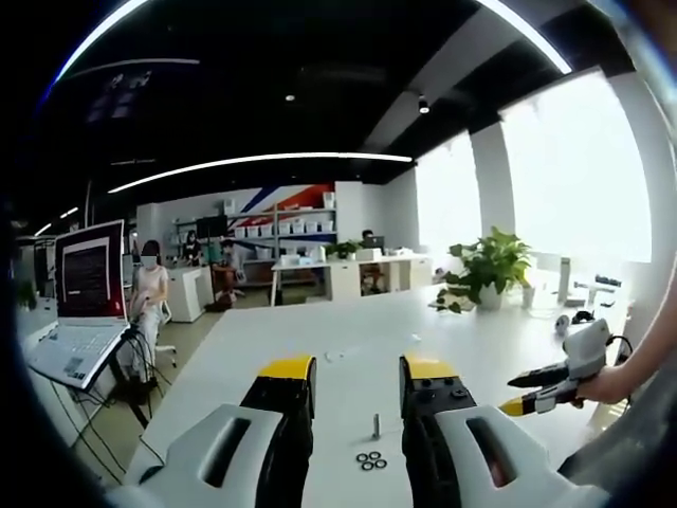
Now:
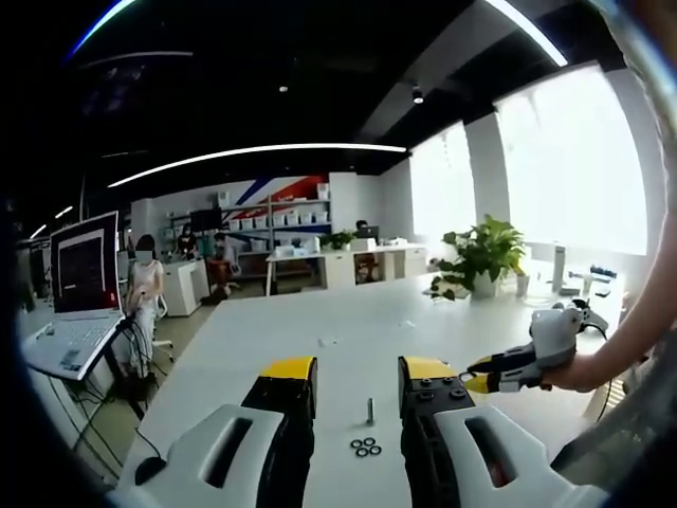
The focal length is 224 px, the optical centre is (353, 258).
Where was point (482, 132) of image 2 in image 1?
[488, 142]
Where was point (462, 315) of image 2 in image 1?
[468, 328]
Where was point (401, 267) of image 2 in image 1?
[406, 277]
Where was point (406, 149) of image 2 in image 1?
[412, 159]
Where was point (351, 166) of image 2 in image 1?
[357, 175]
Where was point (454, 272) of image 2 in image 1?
[460, 285]
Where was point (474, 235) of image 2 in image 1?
[480, 247]
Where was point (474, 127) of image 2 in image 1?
[479, 137]
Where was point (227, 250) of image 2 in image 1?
[234, 257]
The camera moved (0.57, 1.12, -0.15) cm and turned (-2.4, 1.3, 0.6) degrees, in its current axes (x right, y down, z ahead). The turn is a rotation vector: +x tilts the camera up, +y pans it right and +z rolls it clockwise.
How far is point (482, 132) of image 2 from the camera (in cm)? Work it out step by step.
Same point in image 1: (488, 142)
Lens distortion: too large to triangulate
Estimated depth ≈ 237.3 cm
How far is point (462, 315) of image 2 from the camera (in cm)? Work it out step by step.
Same point in image 1: (468, 328)
Lens distortion: too large to triangulate
Estimated depth ≈ 71.8 cm
